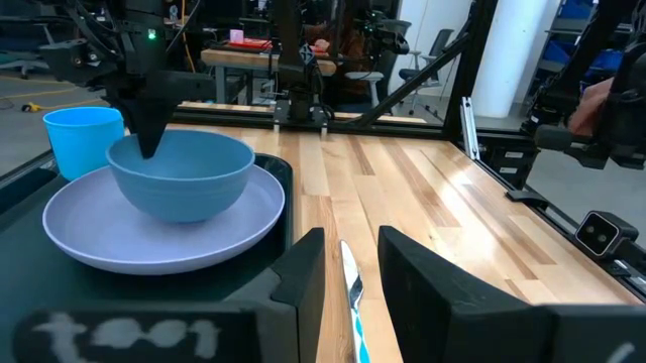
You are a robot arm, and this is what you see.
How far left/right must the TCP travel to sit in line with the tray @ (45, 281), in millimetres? left by 261
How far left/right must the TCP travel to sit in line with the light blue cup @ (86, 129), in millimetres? left by 308
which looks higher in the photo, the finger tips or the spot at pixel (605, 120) the spot at pixel (605, 120)
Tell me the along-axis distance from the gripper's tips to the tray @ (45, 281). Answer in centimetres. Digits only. 14.4
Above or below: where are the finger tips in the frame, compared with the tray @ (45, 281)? above
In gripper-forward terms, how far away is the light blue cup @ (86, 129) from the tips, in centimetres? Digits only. 30.3
